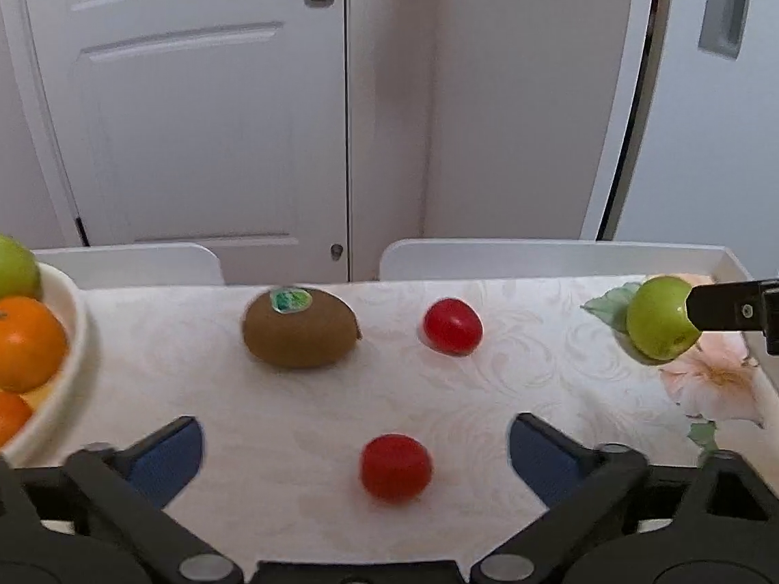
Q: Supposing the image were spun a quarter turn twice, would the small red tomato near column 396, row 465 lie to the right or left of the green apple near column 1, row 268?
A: Left.
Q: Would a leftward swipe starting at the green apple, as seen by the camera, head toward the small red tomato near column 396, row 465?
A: No.
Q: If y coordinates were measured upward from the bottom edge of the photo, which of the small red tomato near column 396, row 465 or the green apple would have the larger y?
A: The green apple.
